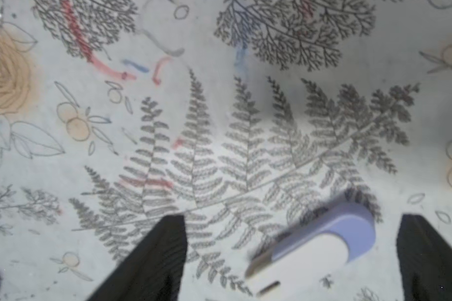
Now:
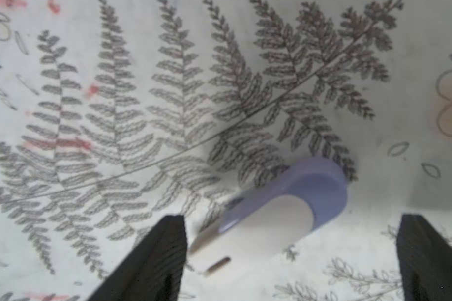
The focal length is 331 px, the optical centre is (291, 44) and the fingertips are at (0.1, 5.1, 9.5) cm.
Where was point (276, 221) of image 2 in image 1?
[316, 253]
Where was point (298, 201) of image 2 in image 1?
[335, 237]
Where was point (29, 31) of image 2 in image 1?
[136, 97]
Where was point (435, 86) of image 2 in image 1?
[445, 150]
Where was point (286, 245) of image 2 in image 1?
[323, 274]
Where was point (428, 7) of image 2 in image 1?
[438, 91]
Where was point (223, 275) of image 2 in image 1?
[272, 297]
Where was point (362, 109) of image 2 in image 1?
[387, 165]
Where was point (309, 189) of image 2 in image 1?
[344, 228]
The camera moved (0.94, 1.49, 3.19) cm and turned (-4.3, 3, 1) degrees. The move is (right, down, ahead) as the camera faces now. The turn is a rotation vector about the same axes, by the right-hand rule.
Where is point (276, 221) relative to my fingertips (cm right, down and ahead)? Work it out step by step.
Match in image 1: (316, 253)
Lens distortion: small
Without the rotation = (316, 253) rotated by (4.3, -3, -1) degrees = (301, 219)
Disparity in x = 301 - 276 = 25 px
Pixels from centre = 301 - 291 = 10 px
Depth = (focal length * move right - pixels from centre * move ahead) / disparity = (331 * 0.94 - 10 * 3.19) / 25 = (311.14 - 31.9) / 25 = 279.24 / 25 = 11.2 cm
Right of the camera ≈ -0.5 cm
Down from the camera ≈ 5.6 cm
Offset = (right, down, depth) - fingertips = (-0.5, 5.6, 11.2) - (0.1, 5.1, 9.5) = (-0.6, 0.5, 1.7) cm
Is that point where the fingertips would close? maybe
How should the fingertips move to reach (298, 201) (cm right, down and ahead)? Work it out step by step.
Match in image 1: (335, 237)
Lens distortion: small
Without the rotation = (335, 237) rotated by (4.3, -3, -1) degrees = (319, 203)
Disparity in x = 319 - 298 = 21 px
Pixels from centre = 319 - 291 = 28 px
Depth = (focal length * move right - pixels from centre * move ahead) / disparity = (331 * 0.94 - 28 * 3.19) / 21 = (311.14 - 89.32) / 21 = 221.82 / 21 = 10.6 cm
Right of the camera ≈ 0.2 cm
Down from the camera ≈ 4.7 cm
Offset = (right, down, depth) - fingertips = (0.2, 4.7, 10.6) - (0.1, 5.1, 9.5) = (0.1, -0.4, 1.1) cm
Is that point where the fingertips would close? maybe
